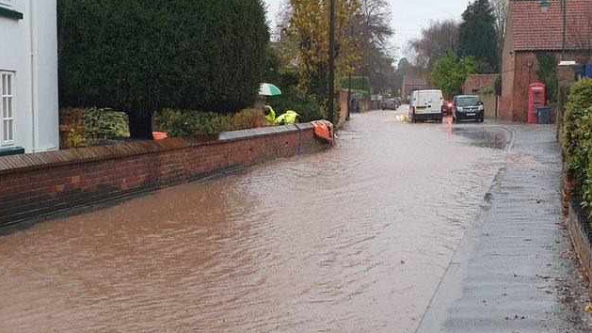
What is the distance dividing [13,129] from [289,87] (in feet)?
61.8

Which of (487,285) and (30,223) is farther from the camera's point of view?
(30,223)

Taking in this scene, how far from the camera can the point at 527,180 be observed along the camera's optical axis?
15.3 metres

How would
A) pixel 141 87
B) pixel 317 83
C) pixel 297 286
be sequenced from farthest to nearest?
pixel 317 83 → pixel 141 87 → pixel 297 286

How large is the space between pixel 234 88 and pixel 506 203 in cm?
641

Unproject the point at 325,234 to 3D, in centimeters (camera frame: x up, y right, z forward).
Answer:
(-85, 36, 1002)

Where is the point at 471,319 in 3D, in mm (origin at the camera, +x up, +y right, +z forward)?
(-1152, 1316, 6101)

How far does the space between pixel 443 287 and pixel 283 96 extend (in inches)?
942

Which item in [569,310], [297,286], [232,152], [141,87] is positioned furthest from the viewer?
[232,152]

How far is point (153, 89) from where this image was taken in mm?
14885

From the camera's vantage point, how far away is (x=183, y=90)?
15.1 m

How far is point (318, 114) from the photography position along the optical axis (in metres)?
29.9

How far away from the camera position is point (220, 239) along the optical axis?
9720 mm

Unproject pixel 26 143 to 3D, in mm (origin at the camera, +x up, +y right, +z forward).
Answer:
(433, -5053, 14798)

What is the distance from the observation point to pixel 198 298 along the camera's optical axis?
6.88 metres

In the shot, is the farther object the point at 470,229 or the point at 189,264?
the point at 470,229

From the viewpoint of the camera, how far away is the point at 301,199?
13279 mm

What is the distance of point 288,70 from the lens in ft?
107

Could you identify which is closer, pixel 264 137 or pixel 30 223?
pixel 30 223

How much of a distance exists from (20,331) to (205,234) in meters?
4.31

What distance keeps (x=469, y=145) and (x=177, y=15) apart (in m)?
14.2

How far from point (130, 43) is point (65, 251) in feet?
22.5

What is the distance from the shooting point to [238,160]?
59.3 ft
